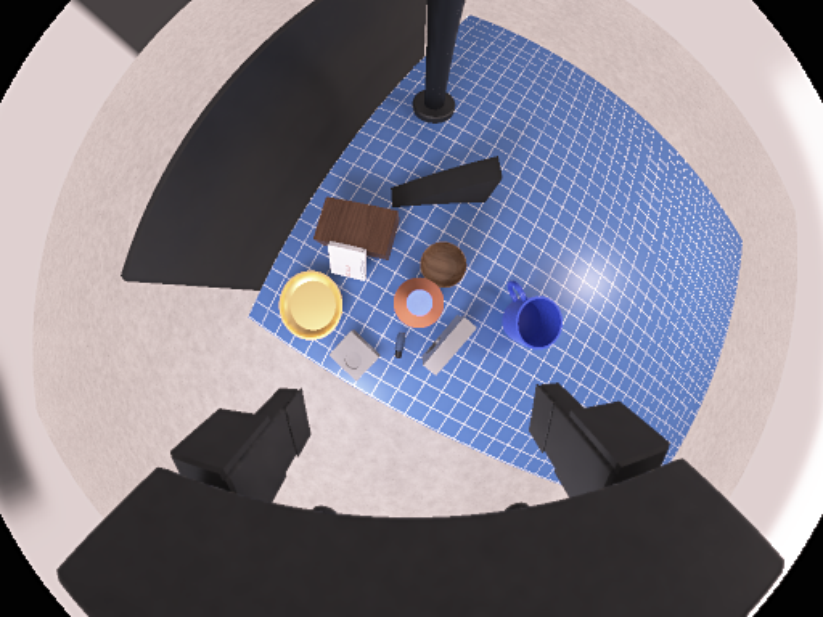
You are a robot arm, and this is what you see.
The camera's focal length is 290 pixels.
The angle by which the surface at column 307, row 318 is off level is 1°.
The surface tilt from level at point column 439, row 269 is 2°.
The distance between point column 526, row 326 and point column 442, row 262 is 19.9 centimeters.
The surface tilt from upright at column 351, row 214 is 90°.
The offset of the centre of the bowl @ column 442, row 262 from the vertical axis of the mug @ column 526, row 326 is 18.3 centimeters.
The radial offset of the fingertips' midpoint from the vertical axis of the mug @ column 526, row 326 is 20.4 centimeters.
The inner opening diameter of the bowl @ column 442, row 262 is 7.8 centimeters.
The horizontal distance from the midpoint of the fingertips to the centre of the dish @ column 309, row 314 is 19.3 centimeters.
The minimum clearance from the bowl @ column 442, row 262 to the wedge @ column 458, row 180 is 7.9 centimeters.
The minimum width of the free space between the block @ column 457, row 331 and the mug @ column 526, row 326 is 6.3 centimeters.
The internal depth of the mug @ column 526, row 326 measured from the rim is 7.6 centimeters.
